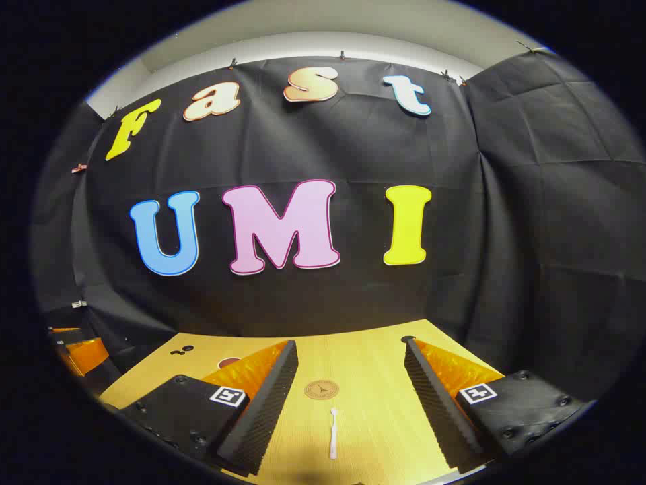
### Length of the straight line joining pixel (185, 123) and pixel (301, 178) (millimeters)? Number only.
553

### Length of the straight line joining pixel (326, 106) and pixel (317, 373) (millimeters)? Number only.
971

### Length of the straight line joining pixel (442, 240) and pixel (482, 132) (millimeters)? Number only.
628

